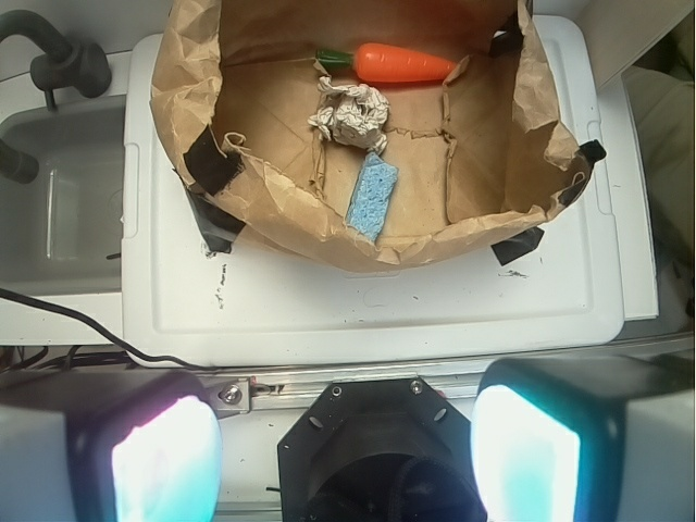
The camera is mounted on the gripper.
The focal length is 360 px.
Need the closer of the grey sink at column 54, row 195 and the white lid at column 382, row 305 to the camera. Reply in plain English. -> The white lid, it seems.
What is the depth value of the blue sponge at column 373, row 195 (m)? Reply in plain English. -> It's 0.276 meters away.
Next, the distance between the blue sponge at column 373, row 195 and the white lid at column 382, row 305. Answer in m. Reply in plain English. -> The distance is about 0.086 meters.
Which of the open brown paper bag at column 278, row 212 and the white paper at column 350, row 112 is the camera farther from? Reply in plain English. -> The white paper is farther.
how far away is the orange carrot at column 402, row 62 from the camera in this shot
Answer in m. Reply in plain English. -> Roughly 0.281 meters.
